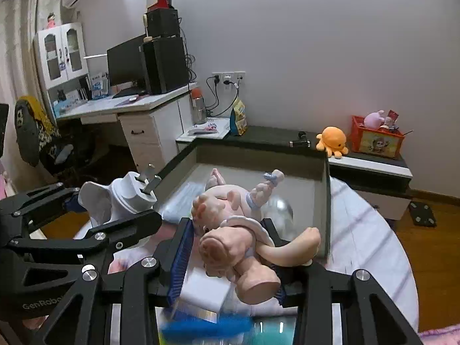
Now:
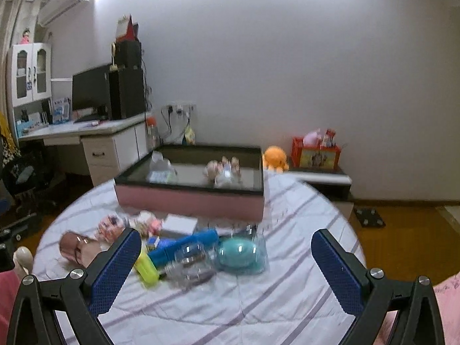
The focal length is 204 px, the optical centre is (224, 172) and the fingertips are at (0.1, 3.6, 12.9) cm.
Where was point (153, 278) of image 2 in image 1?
out of view
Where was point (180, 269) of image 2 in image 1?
out of view
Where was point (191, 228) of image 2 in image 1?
[220, 298]
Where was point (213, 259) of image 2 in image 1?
[241, 344]
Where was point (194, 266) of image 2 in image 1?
out of view
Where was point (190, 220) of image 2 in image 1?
[221, 283]
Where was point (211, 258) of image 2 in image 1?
[239, 342]
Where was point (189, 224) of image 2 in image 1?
[219, 291]
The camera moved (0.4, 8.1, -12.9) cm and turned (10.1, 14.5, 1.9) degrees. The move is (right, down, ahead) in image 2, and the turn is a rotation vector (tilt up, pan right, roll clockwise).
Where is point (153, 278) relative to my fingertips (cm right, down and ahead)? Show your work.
Match in image 1: out of view, so can't triangulate
Depth by eye ≈ 20.6 cm
Right of the camera ≈ -8.3 cm
Down from the camera ≈ 12.4 cm
From the fingertips = (right, down, depth) − fingertips = (-8.3, 12.4, 20.6) − (0.1, 3.6, 12.9) = (-8.4, 8.8, 7.7) cm
Between the fingers? no
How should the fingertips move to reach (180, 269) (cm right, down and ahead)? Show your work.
Match in image 1: out of view, so can't triangulate
Depth by eye ≈ 21.7 cm
Right of the camera ≈ -5.2 cm
Down from the camera ≈ 11.4 cm
From the fingertips = (right, down, depth) − fingertips = (-5.2, 11.4, 21.7) − (0.1, 3.6, 12.9) = (-5.3, 7.8, 8.8) cm
Between the fingers? no
